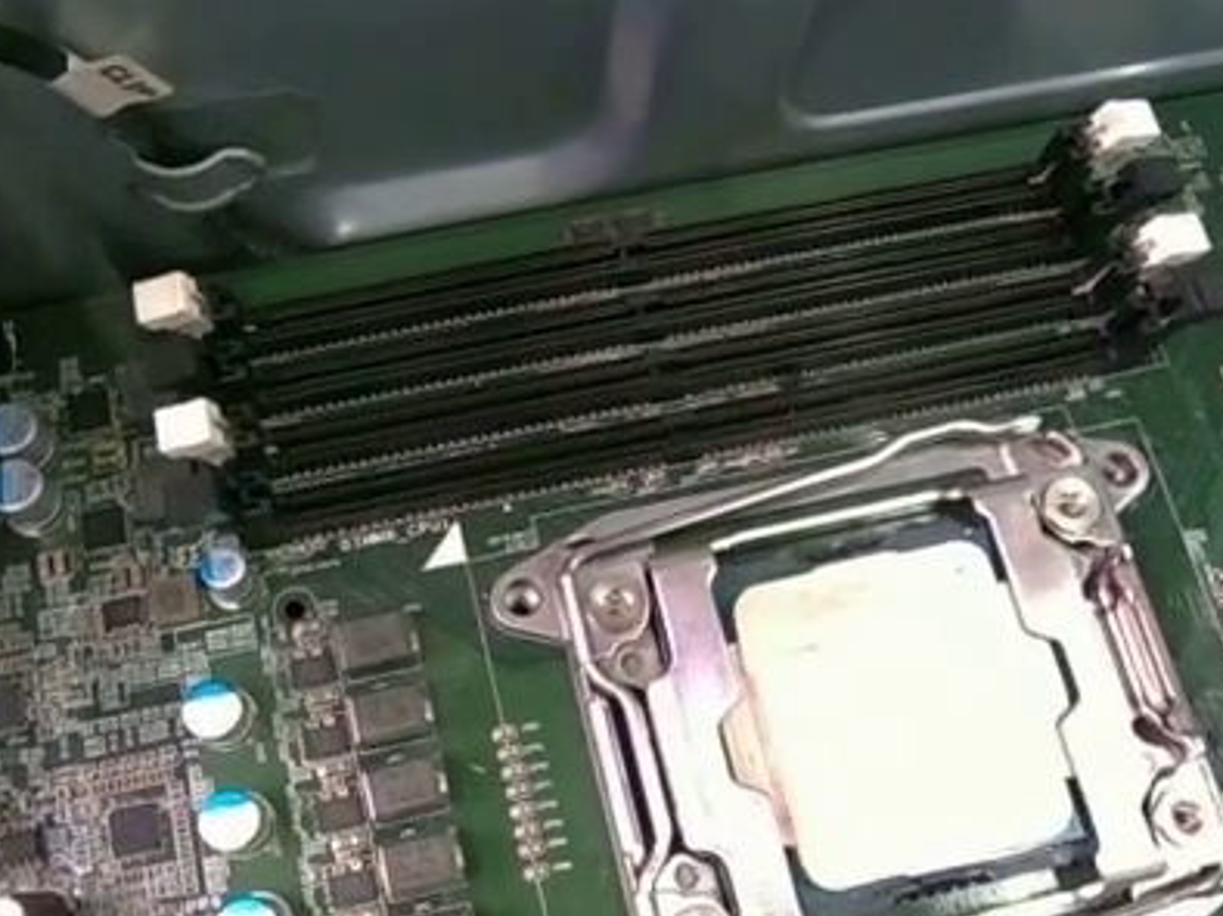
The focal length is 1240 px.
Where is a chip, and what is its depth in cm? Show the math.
Position in the image: (914, 693)
Opposite edges: (868, 553), (952, 868)
Size in the image = √((952 - 868)² + (868 - 553)²) = 326 px
Real size ≈ 4.4 cm
Distance from the camera = focal length · real size / size in the image = 1240 · 4.4 / 326 = 16.7 cm
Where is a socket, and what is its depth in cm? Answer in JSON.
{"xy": [681, 827], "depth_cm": 16.6}
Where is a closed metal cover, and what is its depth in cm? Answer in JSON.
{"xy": [690, 638], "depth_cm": 17.2}
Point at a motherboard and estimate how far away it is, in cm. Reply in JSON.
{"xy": [26, 709], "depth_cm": 17.2}
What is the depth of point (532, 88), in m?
0.178
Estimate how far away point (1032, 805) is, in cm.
16.6
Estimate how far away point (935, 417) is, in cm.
19.0
